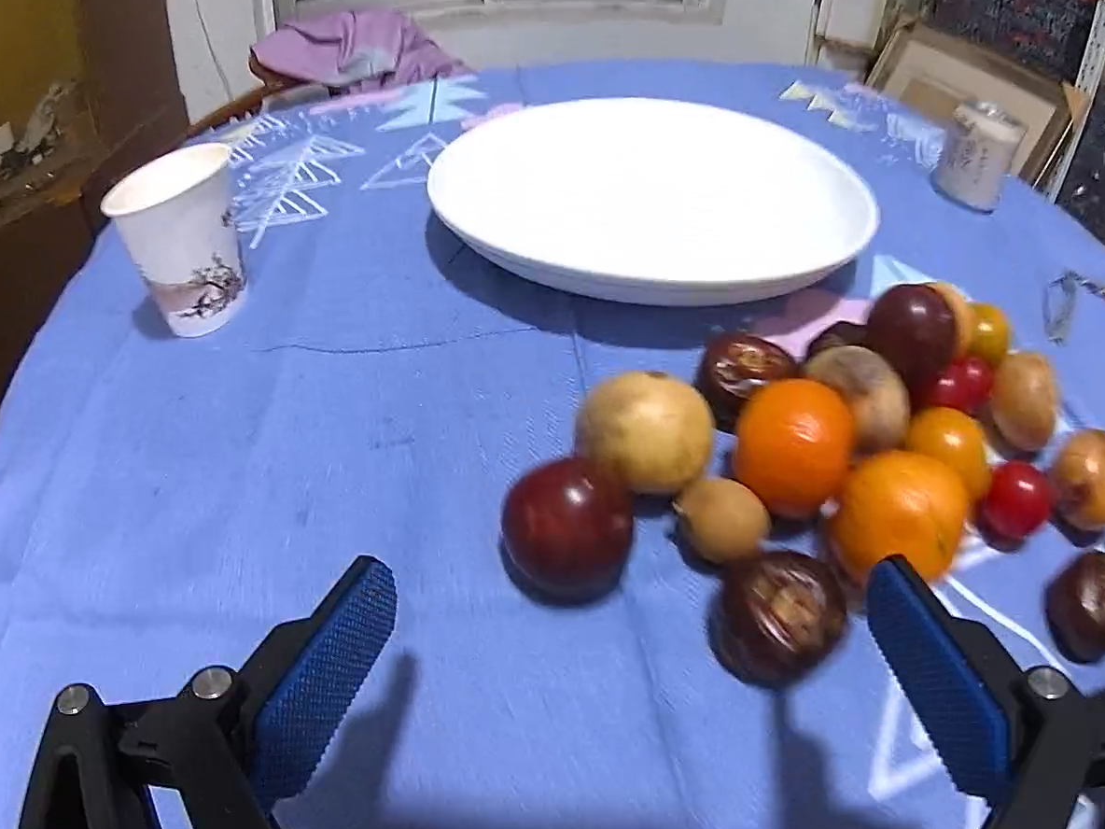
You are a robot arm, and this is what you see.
Prompt: distance camera the paper cup at (x=169, y=210)
[centimetres] Answer in JSON.
Response: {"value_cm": 18.3}

Prompt: The dark brown round fruit at (x=568, y=518) width, in centimetres? Answer in JSON.
Response: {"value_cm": 3.6}

Prompt: nearer the camera? the dark brown round fruit at (x=568, y=518) or the red tomato at (x=1019, y=501)
Answer in JSON.
Response: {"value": "dark brown round fruit"}

